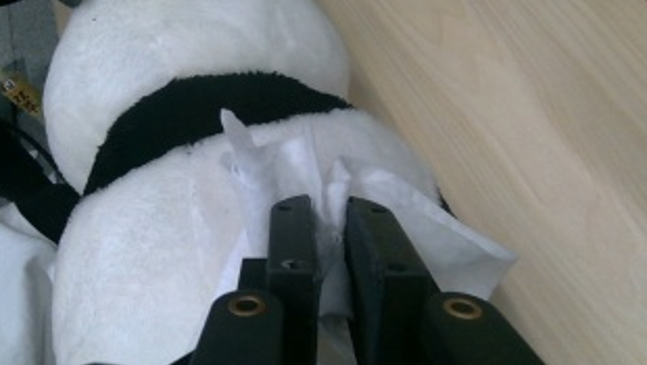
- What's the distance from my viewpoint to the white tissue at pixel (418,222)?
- I'd say 0.116 m.
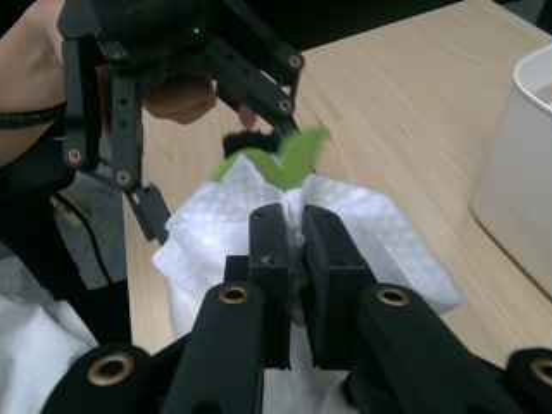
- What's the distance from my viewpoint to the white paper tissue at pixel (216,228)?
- I'd say 0.120 m.
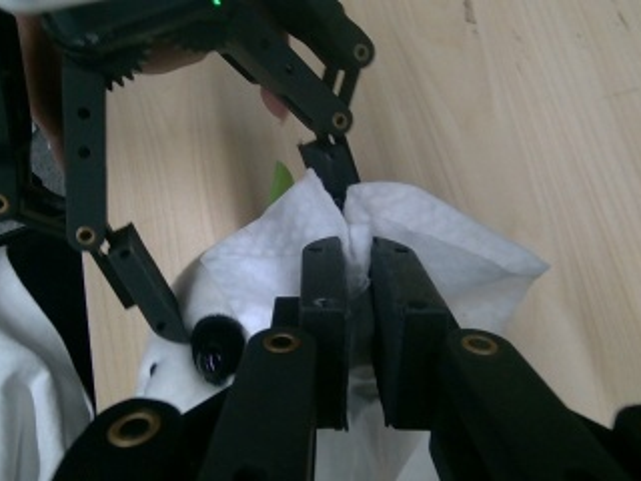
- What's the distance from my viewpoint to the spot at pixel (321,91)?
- I'd say 0.136 m.
